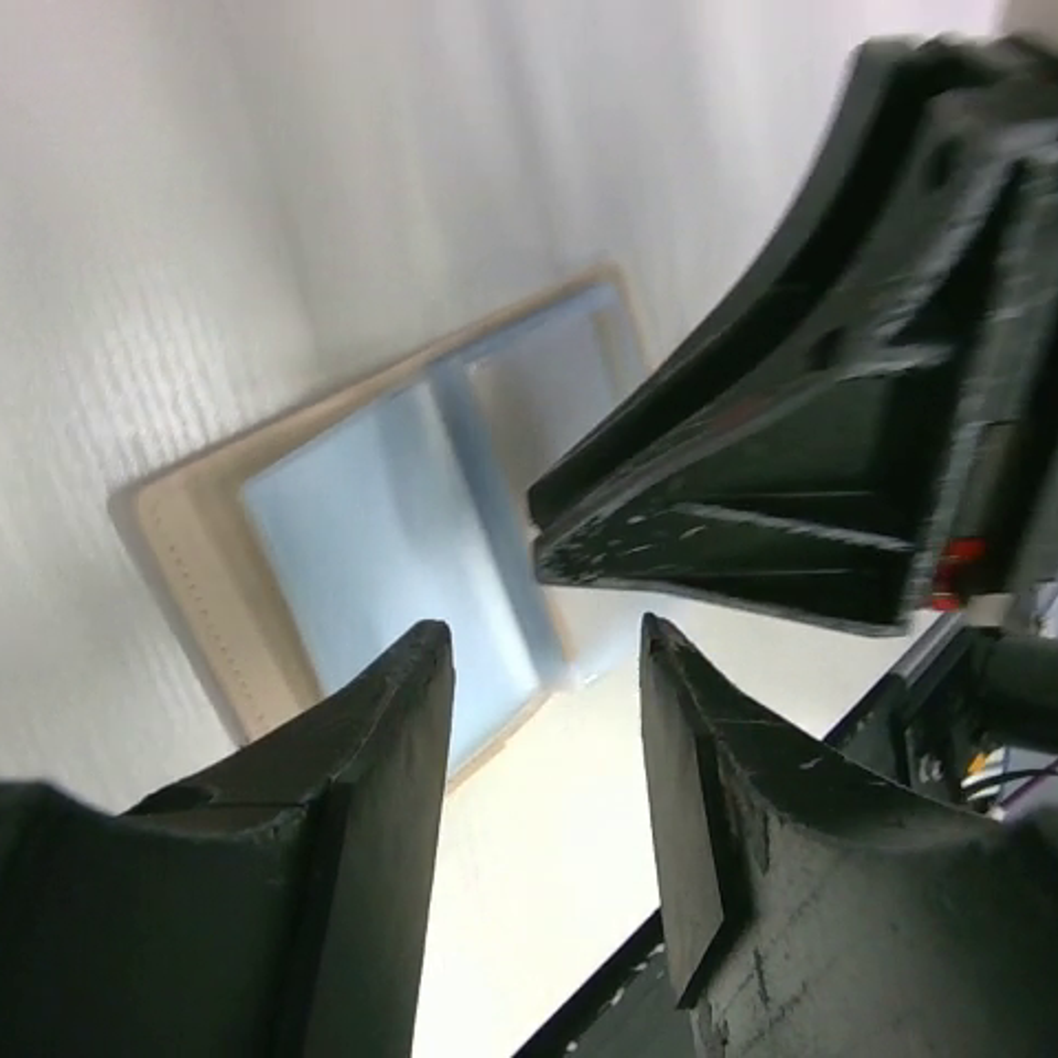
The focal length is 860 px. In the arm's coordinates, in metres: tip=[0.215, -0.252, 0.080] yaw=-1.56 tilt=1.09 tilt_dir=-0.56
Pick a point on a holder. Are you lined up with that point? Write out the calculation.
Holder: at (386, 530)
Where the gripper would land if lowered vertically: (353, 612)
Gap right in the picture ≈ 0.009 m
Gap up in the picture ≈ 0.018 m
Picture right, in the arm's axes = (cos(yaw), sin(yaw)) = (cos(-1.56), sin(-1.56)) = (0.011, -1.000)
Picture up, in the arm's axes = (-sin(yaw), cos(yaw)) = (1.000, 0.011)
Move = gap right × picture right + gap up × picture up = 0.009 × (0.011, -1.000) + 0.018 × (1.000, 0.011) = (0.018, -0.009) m
New position = tip + move = (0.215, -0.252) + (0.018, -0.009) = (0.233, -0.261) m
Distance to move = √(0.018² + (-0.009)²) = 0.02012 m
Lined up (within 0.02 m)? 0.02012 ≥ 0.02, so no
